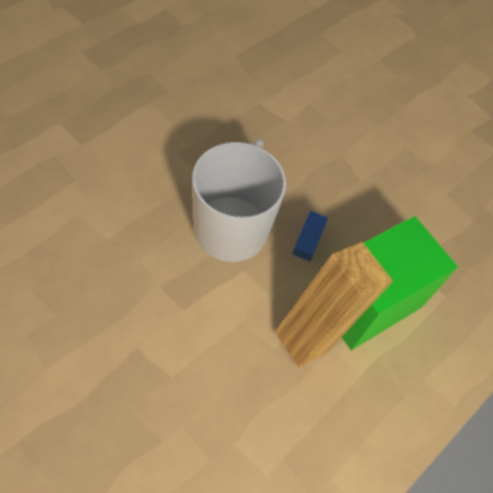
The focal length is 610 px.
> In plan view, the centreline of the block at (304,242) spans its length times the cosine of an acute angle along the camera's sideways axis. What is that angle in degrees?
About 68 degrees
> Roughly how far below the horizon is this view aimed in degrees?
About 60 degrees
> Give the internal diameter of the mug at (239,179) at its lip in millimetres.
About 89 millimeters
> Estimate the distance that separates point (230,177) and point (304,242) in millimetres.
About 109 millimeters
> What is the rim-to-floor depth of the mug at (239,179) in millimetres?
About 93 millimeters
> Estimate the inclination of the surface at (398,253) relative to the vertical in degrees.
About 90 degrees
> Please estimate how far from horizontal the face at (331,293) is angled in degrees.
About 76 degrees
